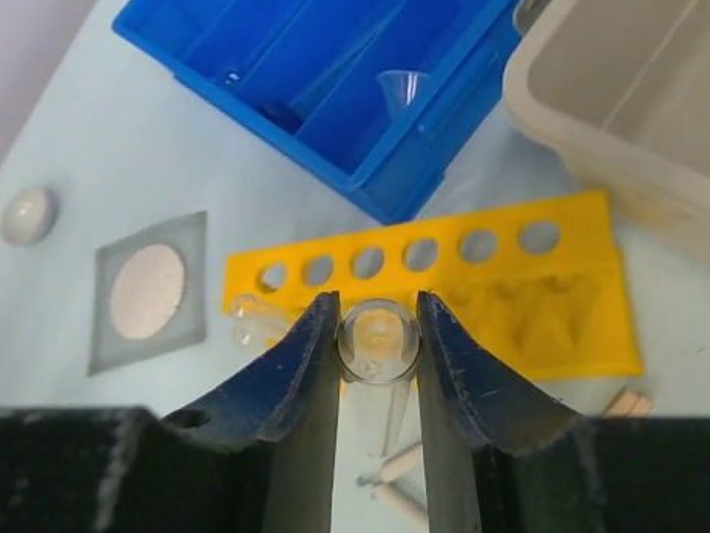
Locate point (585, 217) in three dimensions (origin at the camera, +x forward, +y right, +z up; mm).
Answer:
(290, 113, 24)

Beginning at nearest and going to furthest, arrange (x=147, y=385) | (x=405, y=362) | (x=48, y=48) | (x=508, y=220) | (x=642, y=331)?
(x=405, y=362) < (x=508, y=220) < (x=642, y=331) < (x=147, y=385) < (x=48, y=48)

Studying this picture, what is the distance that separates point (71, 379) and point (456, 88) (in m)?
0.409

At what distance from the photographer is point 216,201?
1.762ft

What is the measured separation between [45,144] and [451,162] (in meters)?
0.493

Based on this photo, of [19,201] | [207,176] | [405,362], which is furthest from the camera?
[19,201]

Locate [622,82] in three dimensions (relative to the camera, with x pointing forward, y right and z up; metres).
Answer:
(0.343, 0.158, 0.108)

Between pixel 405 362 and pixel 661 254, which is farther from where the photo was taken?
pixel 661 254

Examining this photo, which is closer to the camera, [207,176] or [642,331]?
[642,331]

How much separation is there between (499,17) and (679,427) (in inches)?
15.10

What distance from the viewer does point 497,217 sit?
31.1 cm

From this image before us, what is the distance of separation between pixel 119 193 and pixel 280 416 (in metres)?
0.574

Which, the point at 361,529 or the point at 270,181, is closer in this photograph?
the point at 361,529

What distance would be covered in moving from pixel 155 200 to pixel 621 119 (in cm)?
41.2

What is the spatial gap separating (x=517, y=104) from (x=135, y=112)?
48.8cm

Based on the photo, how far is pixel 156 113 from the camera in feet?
2.033

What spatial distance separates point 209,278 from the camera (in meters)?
0.509

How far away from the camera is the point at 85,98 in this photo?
68.8cm

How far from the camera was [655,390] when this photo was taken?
0.333 m

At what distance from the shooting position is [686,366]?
0.330m

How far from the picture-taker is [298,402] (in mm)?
84

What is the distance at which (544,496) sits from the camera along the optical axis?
3.9cm

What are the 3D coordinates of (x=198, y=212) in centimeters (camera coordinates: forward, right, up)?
(54.2, -13.9, 4.8)
